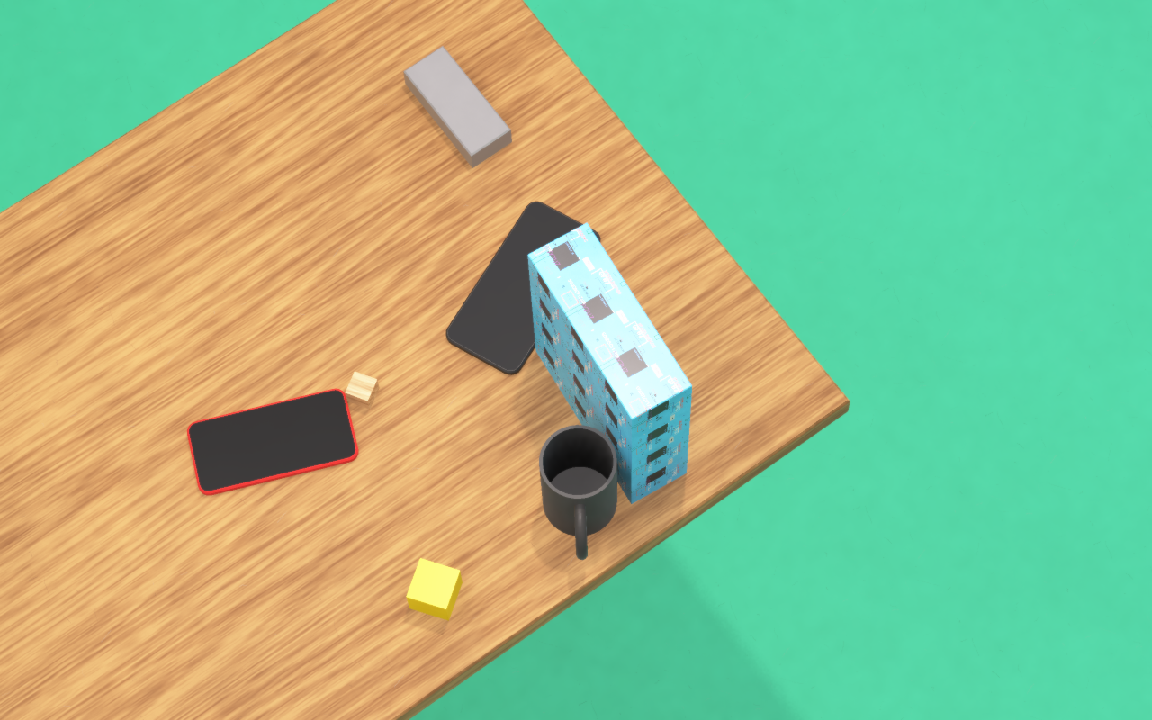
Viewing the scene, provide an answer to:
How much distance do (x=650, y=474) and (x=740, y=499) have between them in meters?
0.80

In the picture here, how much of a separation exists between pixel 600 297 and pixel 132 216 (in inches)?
20.20

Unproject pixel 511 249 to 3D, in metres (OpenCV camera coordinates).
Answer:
(-0.058, -0.100, 2.427)

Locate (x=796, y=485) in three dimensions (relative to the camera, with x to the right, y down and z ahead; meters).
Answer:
(0.254, 0.145, 3.092)

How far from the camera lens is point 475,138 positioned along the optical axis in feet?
8.03

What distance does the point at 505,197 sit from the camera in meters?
2.46

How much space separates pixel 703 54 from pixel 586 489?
1.08 meters

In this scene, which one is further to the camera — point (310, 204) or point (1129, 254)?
point (1129, 254)

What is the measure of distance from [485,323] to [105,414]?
1.142 ft

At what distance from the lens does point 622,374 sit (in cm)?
215.7

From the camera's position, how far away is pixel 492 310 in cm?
240.5

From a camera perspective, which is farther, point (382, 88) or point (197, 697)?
point (382, 88)

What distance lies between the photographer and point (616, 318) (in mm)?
2175

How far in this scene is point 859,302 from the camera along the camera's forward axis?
10.413ft

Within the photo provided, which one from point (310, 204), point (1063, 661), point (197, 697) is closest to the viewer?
point (197, 697)

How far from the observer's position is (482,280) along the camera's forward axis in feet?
7.93

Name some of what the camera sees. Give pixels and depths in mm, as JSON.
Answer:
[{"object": "cube", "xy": [434, 589], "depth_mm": 2283}, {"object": "box", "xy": [610, 361], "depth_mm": 2161}]

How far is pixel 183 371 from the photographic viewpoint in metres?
2.40
